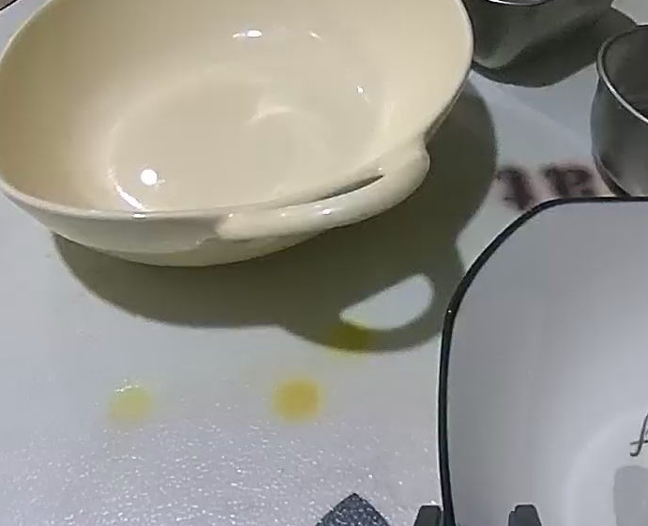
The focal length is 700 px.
Query: In this image, which is closer: the spot at (x=297, y=278) or the spot at (x=374, y=83)?
Result: spot at (x=297, y=278)
Query: In this image, which is closer: the spot at (x=336, y=371) or the spot at (x=608, y=302)?
Result: spot at (x=608, y=302)
Query: In this image, which is closer: the spot at (x=330, y=503) or the spot at (x=482, y=491)?
Result: spot at (x=482, y=491)
Query: Tell me the distance from the viewpoint to the spot at (x=254, y=183). [m] Just the number.
Result: 0.268
Query: Find the real distance, not the image one, between the spot at (x=482, y=491) and the spot at (x=297, y=278). [m] Just the number.
Result: 0.108
